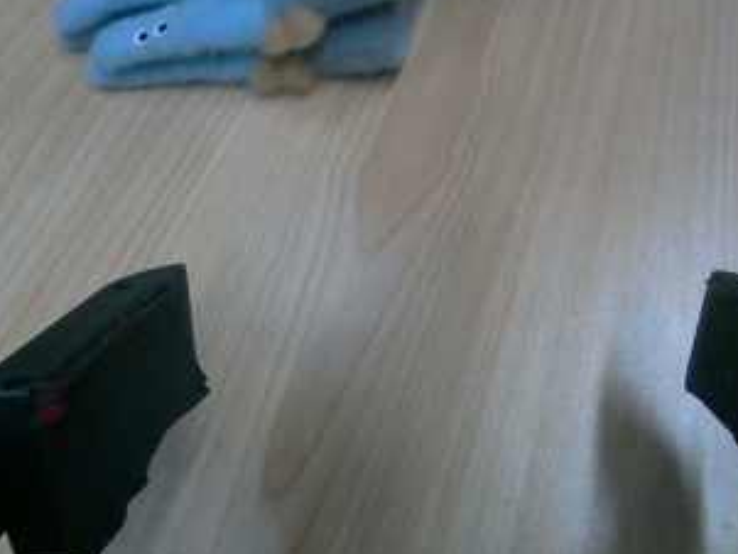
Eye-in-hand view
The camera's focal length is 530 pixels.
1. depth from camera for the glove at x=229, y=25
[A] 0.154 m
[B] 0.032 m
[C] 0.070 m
A
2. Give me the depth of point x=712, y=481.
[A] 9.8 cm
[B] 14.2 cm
A
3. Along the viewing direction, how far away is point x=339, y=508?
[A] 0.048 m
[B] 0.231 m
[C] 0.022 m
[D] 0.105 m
D
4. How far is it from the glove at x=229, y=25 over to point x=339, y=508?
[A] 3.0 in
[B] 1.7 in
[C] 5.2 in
C
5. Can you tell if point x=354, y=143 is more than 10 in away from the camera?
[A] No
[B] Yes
A
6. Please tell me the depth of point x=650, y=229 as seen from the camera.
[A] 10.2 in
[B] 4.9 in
B
